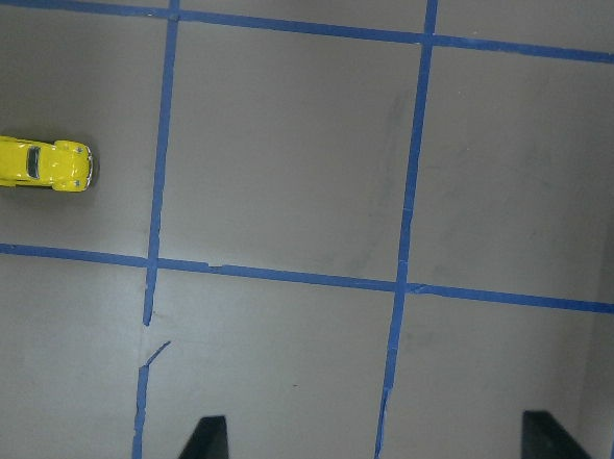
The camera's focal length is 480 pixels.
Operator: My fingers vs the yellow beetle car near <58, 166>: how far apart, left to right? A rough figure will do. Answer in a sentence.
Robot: Measured left/right from the fingertips, the yellow beetle car near <58, 166> sits 268 millimetres to the left.
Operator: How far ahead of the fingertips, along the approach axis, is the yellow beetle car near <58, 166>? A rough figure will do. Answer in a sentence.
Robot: Counting only the direction the gripper points, the yellow beetle car near <58, 166> is ahead of the jaw tips by 298 millimetres.
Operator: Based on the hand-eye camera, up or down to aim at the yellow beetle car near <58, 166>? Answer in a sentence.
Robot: Judging by the wrist camera, the tool tip reaches alignment with the yellow beetle car near <58, 166> by moving up.
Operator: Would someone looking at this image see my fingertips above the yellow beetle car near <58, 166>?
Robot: No.
